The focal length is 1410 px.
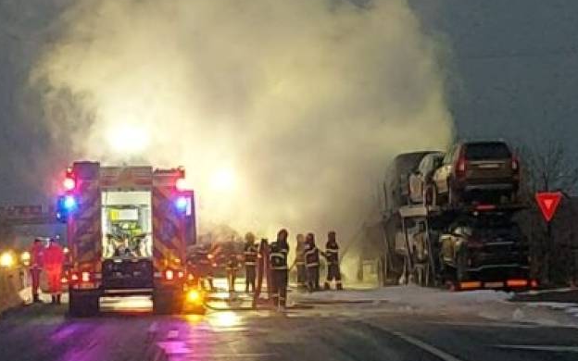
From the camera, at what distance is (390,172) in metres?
44.9

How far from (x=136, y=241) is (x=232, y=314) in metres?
3.00

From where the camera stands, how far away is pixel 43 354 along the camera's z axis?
20222 mm

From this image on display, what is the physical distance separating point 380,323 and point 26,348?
6.74 meters

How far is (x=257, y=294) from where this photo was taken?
1388 inches

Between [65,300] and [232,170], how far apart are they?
39.0 feet

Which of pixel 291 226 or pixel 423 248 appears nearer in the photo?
pixel 423 248

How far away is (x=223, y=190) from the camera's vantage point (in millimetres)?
50731

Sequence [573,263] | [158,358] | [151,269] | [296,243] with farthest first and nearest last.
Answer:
[296,243]
[573,263]
[151,269]
[158,358]

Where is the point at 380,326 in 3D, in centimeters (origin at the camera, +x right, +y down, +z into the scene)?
(158, 254, 2449)

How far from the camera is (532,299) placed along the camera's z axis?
3124 cm

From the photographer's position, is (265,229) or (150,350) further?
(265,229)

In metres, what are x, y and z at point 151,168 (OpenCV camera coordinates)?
(-3.07, -0.28, 31.72)

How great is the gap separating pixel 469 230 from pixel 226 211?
53.8ft

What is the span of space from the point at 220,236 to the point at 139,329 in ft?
82.8

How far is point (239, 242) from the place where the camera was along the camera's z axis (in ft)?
162

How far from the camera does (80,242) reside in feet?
102

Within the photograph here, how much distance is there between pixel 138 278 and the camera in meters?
31.0

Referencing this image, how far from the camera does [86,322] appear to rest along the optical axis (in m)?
28.2

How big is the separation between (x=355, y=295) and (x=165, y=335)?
45.8ft

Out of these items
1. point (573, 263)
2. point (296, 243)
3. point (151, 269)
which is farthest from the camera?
point (296, 243)

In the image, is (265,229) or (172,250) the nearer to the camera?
(172,250)

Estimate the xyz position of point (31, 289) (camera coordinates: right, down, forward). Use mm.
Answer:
(-7719, 3262, 42589)
